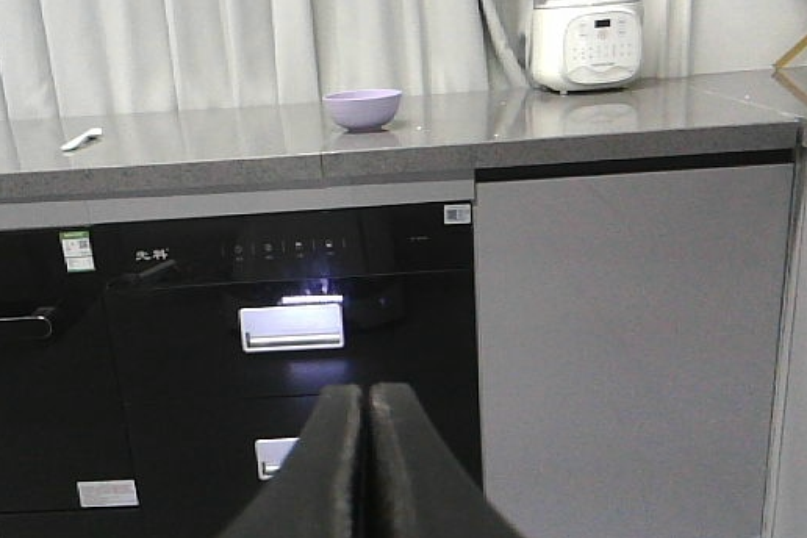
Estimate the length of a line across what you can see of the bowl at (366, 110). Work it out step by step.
Actual size ≈ 11.3 cm
Opposite edges: (327, 110), (396, 110)
Apparent size = 396 − 327 = 69 px
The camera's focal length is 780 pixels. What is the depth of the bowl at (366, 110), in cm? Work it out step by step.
Depth = focal length × actual size ÷ apparent size = 780 × 11.3 ÷ 69 = 127.7 cm
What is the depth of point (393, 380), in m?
1.27
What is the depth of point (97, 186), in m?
1.17
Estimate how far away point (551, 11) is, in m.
1.52
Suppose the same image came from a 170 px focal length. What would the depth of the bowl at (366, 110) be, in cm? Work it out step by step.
Depth = focal length × actual size ÷ apparent size = 170 × 11.3 ÷ 69 = 27.8 cm
